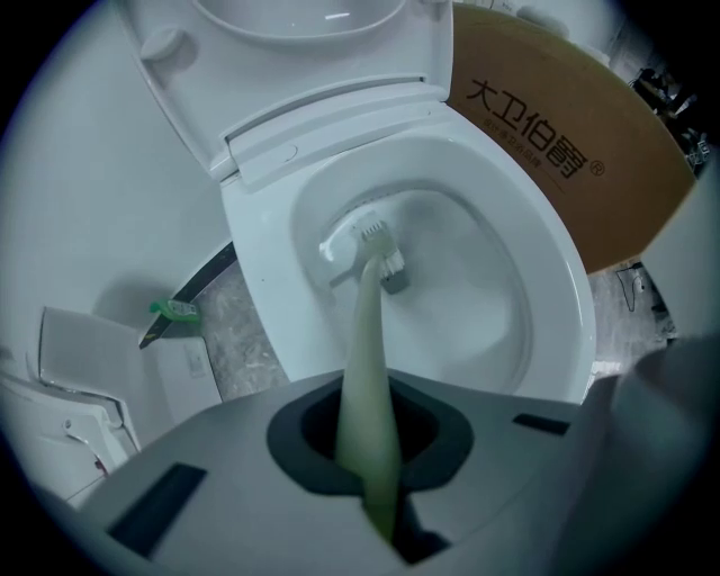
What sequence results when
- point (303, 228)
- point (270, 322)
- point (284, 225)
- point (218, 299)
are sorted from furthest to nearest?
1. point (218, 299)
2. point (303, 228)
3. point (284, 225)
4. point (270, 322)

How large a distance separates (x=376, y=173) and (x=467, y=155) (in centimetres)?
12.4

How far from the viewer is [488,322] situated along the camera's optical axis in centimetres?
22.4

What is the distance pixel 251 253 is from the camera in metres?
0.14

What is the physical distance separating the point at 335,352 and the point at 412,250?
9.27 inches

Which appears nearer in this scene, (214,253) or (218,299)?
(214,253)

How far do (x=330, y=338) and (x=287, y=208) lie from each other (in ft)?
0.41

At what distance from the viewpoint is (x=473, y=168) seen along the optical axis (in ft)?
0.56

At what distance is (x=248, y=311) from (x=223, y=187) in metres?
0.51

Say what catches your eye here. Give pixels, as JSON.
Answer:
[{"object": "toilet bowl", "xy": [557, 282]}, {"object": "toilet brush", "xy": [366, 327]}, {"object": "cardboard box", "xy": [564, 147]}]

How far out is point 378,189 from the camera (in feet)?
0.80

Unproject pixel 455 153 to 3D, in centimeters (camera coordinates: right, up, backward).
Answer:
(12.3, 17.4, -17.2)

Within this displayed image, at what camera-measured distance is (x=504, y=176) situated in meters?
0.15

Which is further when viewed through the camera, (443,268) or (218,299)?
(218,299)

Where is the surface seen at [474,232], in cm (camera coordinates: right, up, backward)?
(18.8, 9.0, -24.6)

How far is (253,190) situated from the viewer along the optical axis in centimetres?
15.1

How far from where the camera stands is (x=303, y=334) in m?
0.12

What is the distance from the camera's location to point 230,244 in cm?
52.8
